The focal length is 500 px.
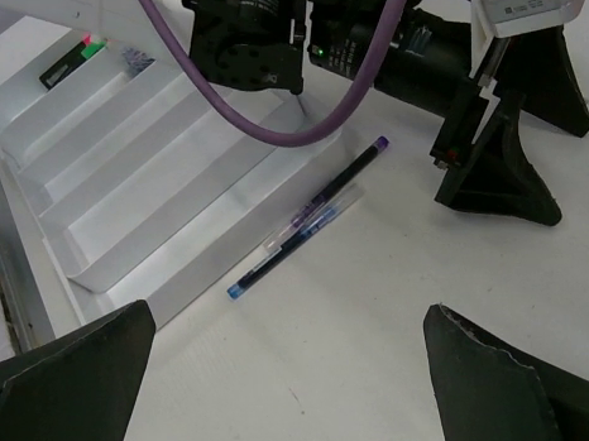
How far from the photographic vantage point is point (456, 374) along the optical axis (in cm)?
11.7

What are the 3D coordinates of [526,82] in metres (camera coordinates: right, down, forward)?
(0.170, -0.100, 0.364)

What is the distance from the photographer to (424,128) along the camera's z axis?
1.428 feet

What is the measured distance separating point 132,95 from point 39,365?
51.3 cm

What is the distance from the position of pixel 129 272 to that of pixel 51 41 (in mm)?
447

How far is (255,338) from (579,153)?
287 millimetres

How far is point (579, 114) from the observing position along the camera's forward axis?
0.366 m

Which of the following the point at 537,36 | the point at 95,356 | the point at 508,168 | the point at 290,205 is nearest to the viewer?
the point at 95,356

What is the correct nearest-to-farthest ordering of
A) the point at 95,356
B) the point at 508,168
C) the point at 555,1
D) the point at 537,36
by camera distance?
the point at 95,356, the point at 555,1, the point at 508,168, the point at 537,36

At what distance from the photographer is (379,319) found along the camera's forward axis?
360 mm

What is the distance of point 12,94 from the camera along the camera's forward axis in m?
0.640

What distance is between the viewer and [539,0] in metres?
0.239

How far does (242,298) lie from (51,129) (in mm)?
366

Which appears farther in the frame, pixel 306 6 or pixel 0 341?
pixel 0 341

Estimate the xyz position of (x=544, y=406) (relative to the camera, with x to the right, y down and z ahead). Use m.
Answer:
(0.039, 0.029, 0.074)

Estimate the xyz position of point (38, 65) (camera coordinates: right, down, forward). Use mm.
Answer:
(-321, -194, 644)

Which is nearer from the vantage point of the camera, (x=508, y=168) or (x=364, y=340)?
(x=508, y=168)

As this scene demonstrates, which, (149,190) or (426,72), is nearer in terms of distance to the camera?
(426,72)

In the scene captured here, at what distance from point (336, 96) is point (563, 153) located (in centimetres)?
21.0

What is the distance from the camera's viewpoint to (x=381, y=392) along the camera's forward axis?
33.3cm

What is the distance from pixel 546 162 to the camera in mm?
380

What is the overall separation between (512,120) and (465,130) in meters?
0.048

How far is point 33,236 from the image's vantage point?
530 mm
